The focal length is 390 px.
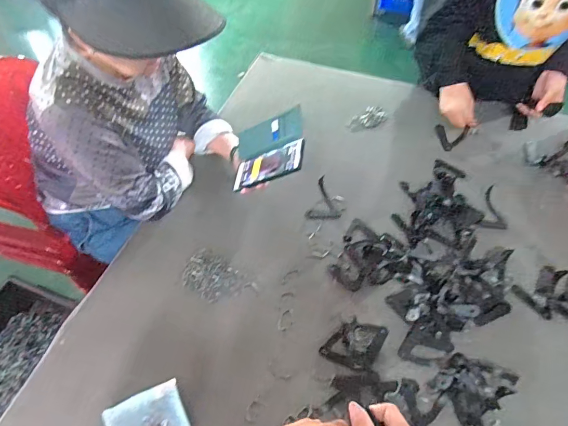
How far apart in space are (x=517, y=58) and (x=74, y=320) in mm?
1092

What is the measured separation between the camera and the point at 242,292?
0.75 meters

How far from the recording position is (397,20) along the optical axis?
260.9 cm

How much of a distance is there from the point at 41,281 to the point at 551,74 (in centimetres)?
128.2

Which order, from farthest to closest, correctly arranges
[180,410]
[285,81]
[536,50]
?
[285,81]
[536,50]
[180,410]

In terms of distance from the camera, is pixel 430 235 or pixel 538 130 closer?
pixel 430 235

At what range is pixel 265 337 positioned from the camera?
0.70 m

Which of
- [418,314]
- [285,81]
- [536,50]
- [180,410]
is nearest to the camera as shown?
[180,410]

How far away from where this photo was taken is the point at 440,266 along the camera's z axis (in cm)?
77.6

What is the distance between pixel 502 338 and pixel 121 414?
2.148 feet

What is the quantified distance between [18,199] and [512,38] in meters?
1.32

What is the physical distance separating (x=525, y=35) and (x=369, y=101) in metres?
0.39

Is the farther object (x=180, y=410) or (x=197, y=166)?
(x=197, y=166)

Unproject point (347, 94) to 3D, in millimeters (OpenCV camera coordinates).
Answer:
(186, -347, 1151)

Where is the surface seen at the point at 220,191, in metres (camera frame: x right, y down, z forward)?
(-0.152, -0.051, 0.914)

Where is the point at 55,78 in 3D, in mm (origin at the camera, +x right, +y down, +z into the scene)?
(-397, -234, 654)

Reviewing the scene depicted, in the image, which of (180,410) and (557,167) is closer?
(180,410)

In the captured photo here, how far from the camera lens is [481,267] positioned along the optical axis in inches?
29.97

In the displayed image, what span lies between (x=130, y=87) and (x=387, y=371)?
736mm

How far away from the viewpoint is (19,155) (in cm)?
107.4

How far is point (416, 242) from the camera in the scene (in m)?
0.80

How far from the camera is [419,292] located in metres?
0.73

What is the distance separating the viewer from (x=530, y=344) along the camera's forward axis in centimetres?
69.7
